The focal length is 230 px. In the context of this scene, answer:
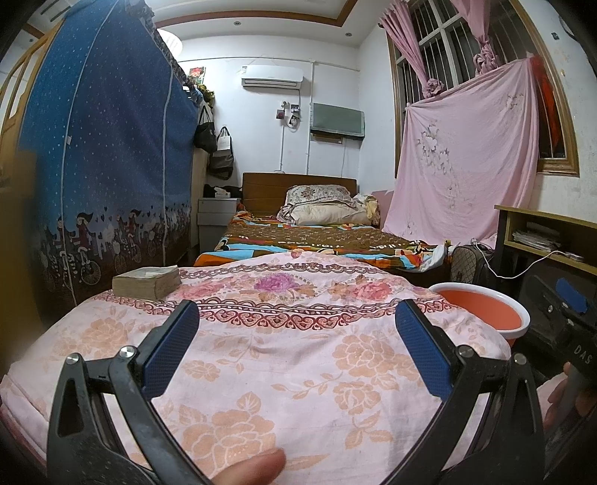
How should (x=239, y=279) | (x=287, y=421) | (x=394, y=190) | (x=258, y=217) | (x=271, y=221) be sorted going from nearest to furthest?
(x=287, y=421)
(x=239, y=279)
(x=394, y=190)
(x=271, y=221)
(x=258, y=217)

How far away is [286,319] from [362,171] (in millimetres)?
2841

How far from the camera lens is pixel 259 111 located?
8.454 feet

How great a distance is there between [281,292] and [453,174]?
155.0 centimetres

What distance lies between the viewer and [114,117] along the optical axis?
620mm

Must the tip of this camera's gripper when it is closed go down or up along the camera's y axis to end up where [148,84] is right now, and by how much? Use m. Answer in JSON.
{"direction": "up", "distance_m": 0.832}

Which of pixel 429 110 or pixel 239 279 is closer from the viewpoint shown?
pixel 239 279

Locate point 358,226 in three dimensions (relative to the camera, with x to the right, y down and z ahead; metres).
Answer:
(0.623, -0.111, 2.186)

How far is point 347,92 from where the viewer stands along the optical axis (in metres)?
2.674

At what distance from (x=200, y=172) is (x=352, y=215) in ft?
5.484

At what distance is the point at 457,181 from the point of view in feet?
4.063

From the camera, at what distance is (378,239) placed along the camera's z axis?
1.584 m

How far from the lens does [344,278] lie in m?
0.412

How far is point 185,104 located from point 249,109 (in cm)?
132.7

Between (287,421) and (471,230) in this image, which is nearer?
(287,421)

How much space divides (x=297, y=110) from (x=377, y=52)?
4.504 ft

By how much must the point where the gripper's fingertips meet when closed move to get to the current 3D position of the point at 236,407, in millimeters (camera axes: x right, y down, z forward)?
(-43, 90, 1)

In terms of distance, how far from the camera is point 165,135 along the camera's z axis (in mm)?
1157

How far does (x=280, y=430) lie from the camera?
114 mm

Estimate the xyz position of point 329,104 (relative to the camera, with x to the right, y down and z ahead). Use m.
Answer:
(0.468, -1.781, 2.679)

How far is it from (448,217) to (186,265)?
2076mm

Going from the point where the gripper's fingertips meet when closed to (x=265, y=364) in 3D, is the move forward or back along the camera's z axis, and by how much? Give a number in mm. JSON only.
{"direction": "forward", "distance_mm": 63}

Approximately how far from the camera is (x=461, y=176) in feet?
3.912

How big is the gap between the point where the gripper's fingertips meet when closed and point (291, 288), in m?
0.233

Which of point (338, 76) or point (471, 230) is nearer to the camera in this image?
point (471, 230)

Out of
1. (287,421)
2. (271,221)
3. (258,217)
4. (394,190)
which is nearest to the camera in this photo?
(287,421)

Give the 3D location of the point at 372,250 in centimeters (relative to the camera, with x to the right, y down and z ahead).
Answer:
(43.7, 7.2, 123.6)
